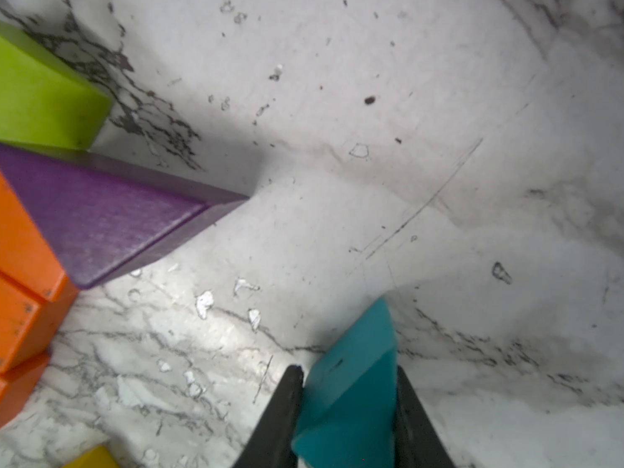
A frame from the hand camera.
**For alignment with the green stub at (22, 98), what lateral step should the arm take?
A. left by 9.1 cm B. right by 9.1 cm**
A

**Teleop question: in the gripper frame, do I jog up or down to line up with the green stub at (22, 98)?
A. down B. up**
B

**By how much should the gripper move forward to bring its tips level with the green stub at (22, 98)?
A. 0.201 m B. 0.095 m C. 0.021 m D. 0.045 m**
C

